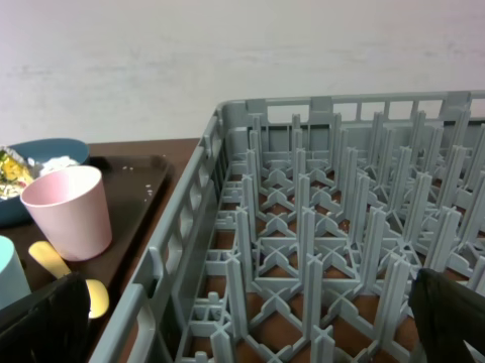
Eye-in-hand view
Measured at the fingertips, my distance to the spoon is 343 mm.
